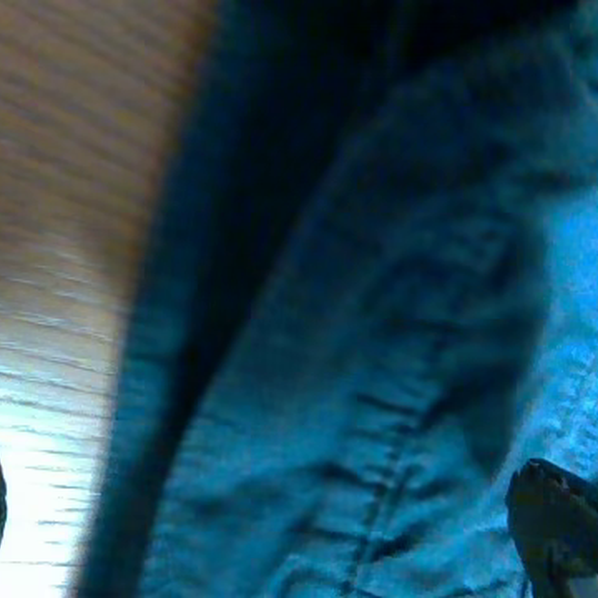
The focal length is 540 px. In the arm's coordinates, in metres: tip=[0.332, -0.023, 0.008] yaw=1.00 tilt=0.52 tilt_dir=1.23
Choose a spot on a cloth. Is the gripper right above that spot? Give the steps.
Cloth: at (462, 281)
Where the gripper would land: (194, 425)
Gap right in the image: about 0.074 m
Gap up in the image: about 0.021 m
Image right, in the arm's axes = (cos(yaw), sin(yaw)) = (cos(1.00), sin(1.00)) = (0.540, 0.841)
Image up, in the arm's axes = (-sin(yaw), cos(yaw)) = (-0.841, 0.540)
Move = gap right * image right + gap up * image up = 0.074 * (0.540, 0.841) + 0.021 * (-0.841, 0.540) = (0.022, 0.074) m
Goal = tip + move = (0.332, -0.023) + (0.022, 0.074) = (0.354, 0.051) m
Distance to move = sqrt(0.022^2 + 0.074^2) = 0.077 m
Lined up (within 0.02 m)? 0.077 >= 0.02, so no
